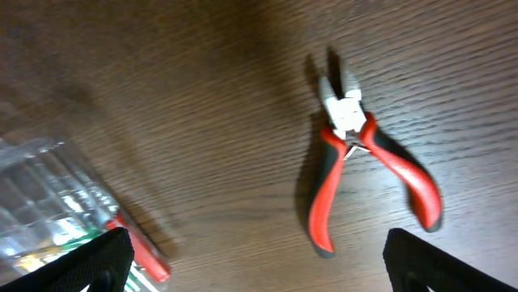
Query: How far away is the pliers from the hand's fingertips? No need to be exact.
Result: The fingertips are 3 inches from the pliers.
